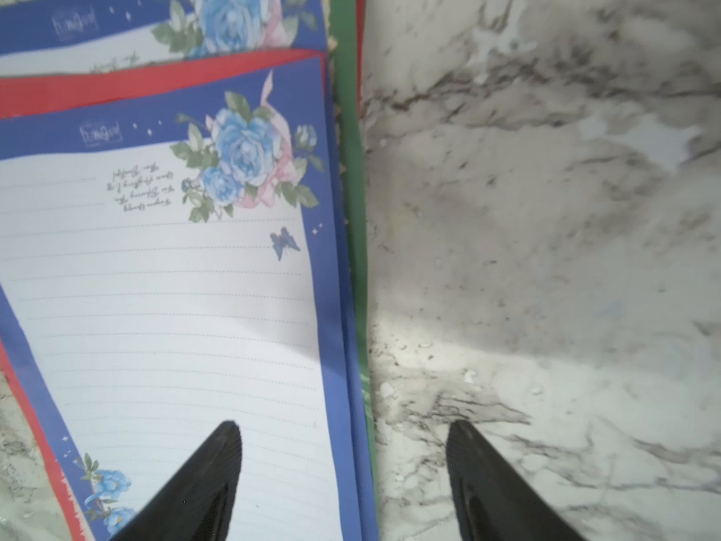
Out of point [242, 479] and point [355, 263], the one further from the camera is point [242, 479].
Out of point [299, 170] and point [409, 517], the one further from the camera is point [409, 517].
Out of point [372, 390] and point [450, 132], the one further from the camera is point [372, 390].
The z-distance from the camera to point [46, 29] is 10 centimeters.
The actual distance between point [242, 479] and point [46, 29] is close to 20 centimeters.
